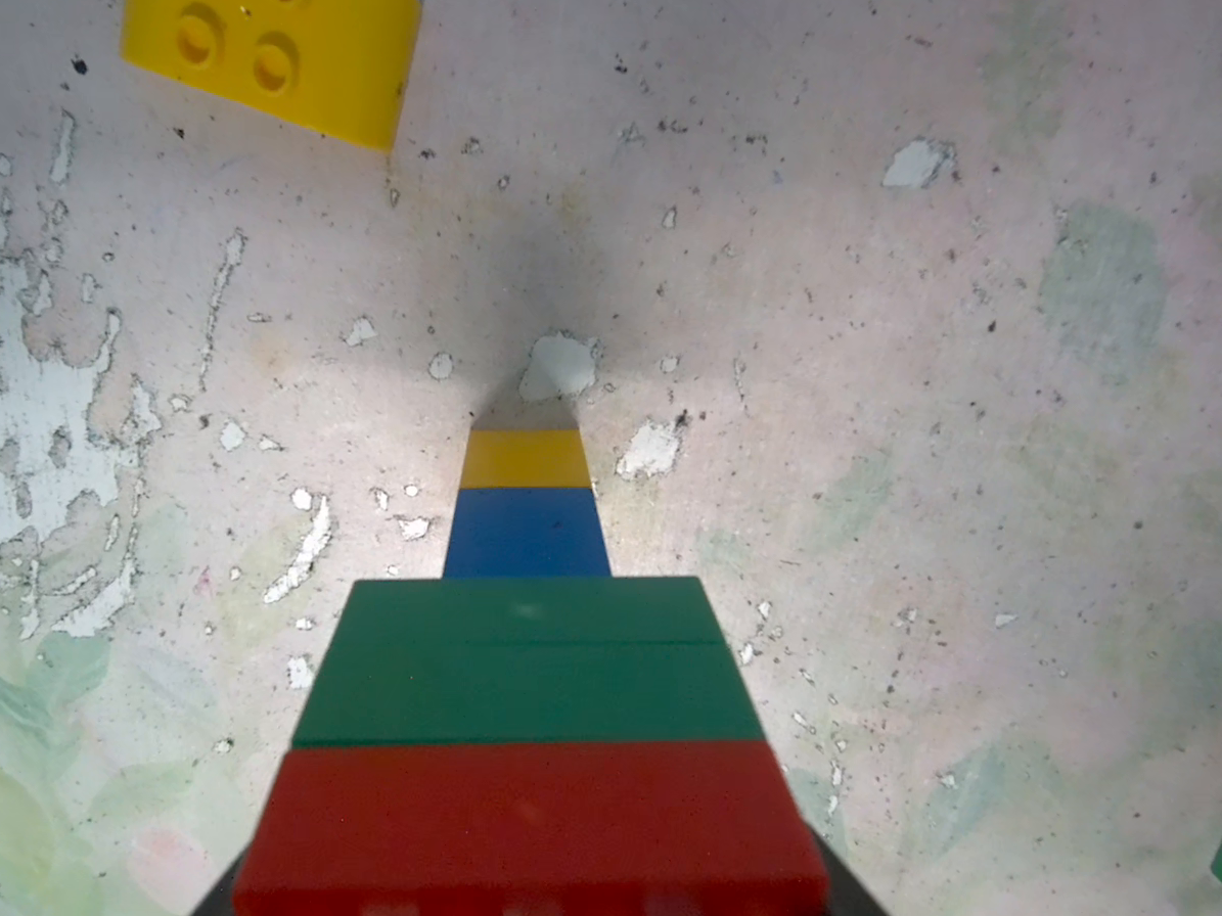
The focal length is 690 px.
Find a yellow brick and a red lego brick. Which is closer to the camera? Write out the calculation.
Yellow brick: at (257, 18), depth ≈ 13.8 cm
Red lego brick: at (578, 891), depth ≈ 6.4 cm
Depths: 6.4 < 13.8
Answer: red lego brick
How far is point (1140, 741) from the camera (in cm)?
23.5
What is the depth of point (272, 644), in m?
0.216
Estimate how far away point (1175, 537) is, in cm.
20.7
